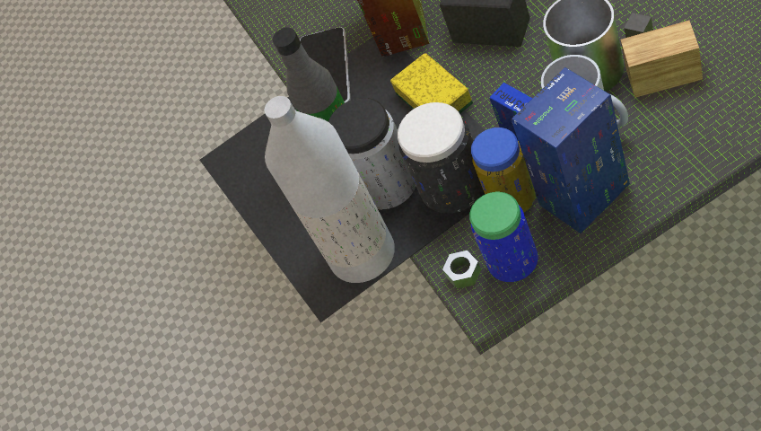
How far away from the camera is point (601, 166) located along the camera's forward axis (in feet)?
4.783

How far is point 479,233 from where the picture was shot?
1.425 m

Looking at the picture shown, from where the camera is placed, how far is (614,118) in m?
1.417

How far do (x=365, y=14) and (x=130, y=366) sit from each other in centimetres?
108.0

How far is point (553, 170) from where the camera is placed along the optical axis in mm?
1422

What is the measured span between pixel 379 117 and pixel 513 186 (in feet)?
0.603

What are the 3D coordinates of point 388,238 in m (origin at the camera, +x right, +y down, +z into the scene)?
(0.010, 0.029, 1.551)

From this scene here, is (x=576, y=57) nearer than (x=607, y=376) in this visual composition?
Yes

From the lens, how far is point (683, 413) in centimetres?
209.4

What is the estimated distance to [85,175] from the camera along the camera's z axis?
277.9 centimetres

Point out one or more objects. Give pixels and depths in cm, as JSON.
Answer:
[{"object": "block", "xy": [662, 58], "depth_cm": 154.2}, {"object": "jar", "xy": [374, 150], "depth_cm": 151.1}]

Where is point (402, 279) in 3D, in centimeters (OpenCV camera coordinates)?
(4.2, 12.4, 239.5)

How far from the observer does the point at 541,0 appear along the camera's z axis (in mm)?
1731

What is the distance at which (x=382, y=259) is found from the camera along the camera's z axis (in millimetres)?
1547

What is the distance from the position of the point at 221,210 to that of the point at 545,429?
864 millimetres

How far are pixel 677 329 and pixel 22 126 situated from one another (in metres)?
1.605

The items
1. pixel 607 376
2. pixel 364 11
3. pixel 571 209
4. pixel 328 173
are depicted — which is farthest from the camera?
pixel 607 376

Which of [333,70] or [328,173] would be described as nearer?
[328,173]
